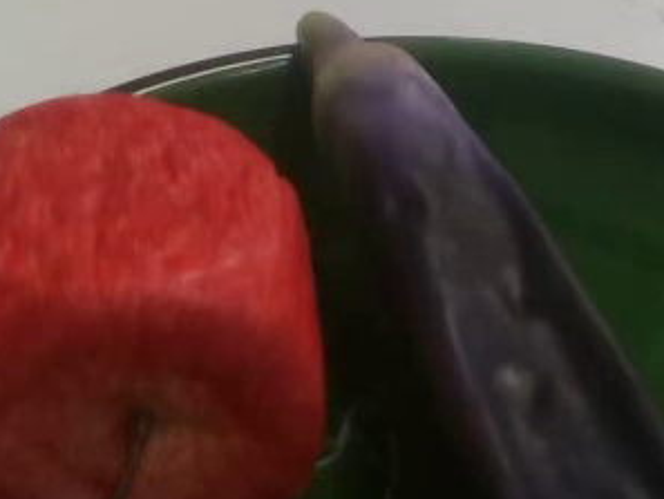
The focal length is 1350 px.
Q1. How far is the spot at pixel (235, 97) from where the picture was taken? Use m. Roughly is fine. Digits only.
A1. 0.30

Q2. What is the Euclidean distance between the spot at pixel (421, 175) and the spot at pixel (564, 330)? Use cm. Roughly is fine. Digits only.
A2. 5

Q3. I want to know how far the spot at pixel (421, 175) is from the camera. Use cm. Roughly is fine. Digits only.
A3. 26

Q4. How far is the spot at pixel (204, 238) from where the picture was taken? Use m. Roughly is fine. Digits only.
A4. 0.21

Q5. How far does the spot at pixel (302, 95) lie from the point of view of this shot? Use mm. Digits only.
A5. 305

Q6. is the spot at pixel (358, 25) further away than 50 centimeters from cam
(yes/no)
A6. No.

